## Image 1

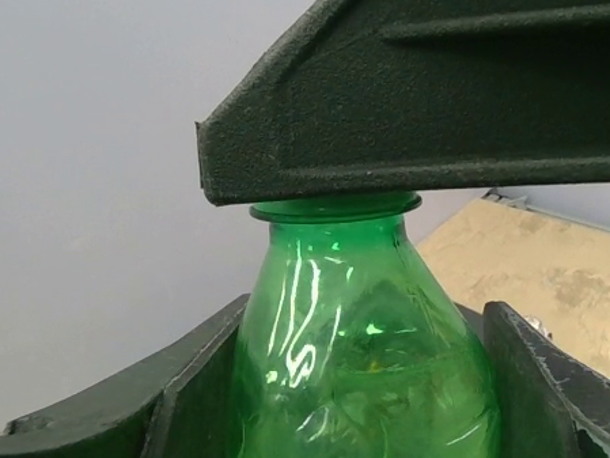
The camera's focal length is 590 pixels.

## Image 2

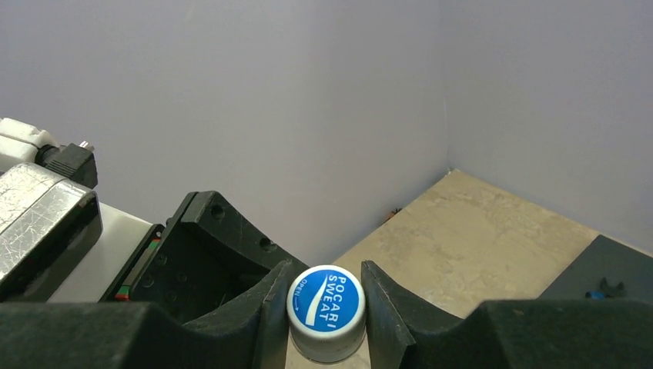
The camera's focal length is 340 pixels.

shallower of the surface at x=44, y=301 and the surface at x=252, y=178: the surface at x=44, y=301
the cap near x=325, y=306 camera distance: 4.8 inches
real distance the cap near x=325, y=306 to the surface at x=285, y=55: 20.4 inches
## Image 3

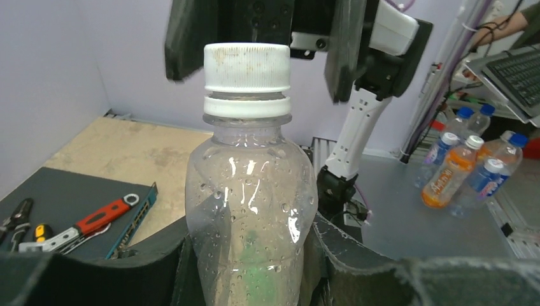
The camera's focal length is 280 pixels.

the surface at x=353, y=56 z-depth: 3.8 inches
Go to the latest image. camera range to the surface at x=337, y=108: 34.5 inches
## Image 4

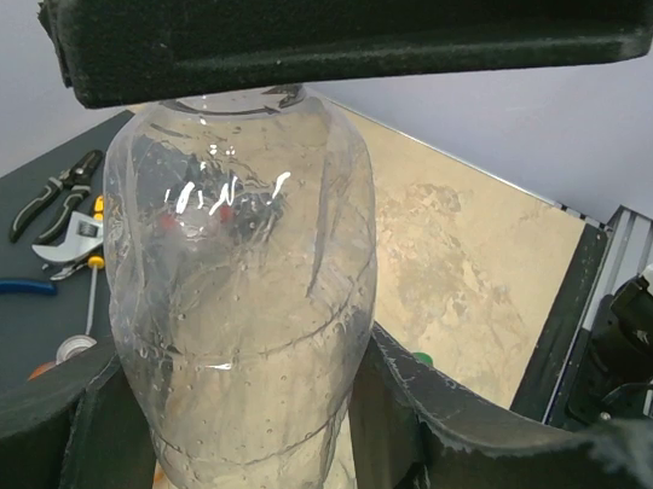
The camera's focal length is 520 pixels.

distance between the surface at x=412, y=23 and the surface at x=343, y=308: 2.0 inches
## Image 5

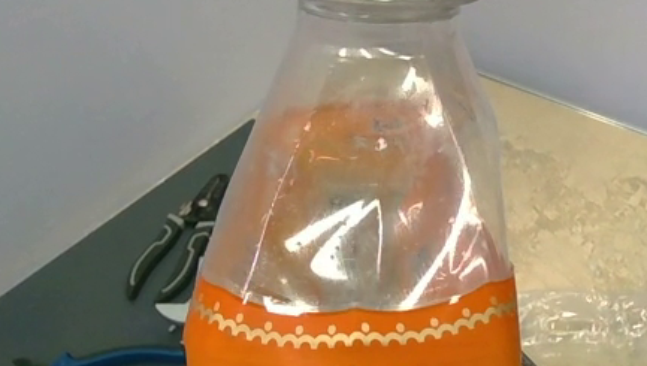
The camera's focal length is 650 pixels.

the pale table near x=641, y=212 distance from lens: 27.3 inches
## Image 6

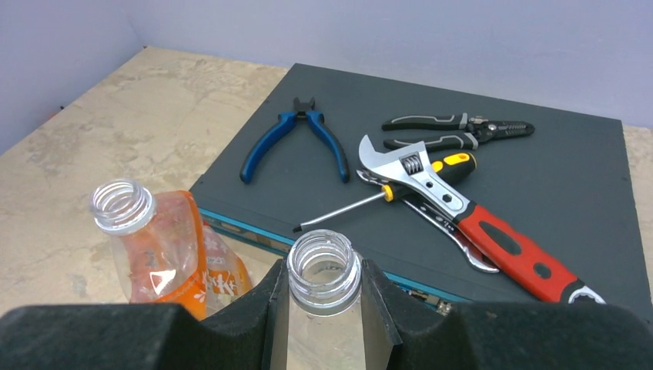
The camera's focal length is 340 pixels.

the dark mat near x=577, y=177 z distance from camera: 13.7 inches
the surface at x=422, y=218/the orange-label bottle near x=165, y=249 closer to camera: the orange-label bottle near x=165, y=249
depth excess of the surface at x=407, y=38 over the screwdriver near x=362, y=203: 6.3 inches
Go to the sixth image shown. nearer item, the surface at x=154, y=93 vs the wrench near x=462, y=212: the wrench near x=462, y=212
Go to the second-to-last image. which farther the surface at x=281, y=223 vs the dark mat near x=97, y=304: the dark mat near x=97, y=304
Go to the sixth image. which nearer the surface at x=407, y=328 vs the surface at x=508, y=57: the surface at x=407, y=328
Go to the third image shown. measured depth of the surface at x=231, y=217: 3.4 inches
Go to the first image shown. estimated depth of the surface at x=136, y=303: 29.3 inches
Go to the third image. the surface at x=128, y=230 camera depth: 23.0 inches
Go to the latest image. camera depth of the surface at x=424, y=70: 20.1 inches
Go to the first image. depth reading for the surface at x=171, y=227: 29.0 inches
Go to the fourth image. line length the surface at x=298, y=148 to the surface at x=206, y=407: 1.9 inches
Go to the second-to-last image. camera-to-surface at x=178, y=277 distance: 24.8 inches
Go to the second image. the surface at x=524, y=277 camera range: 24.9 inches
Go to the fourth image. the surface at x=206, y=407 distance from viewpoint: 3.7 inches
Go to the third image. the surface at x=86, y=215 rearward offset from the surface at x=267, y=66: 19.5 inches
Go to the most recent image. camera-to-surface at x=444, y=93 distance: 17.6 inches
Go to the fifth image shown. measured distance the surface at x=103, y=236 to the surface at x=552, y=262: 18.3 inches
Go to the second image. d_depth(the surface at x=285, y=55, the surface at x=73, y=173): 17.4 inches
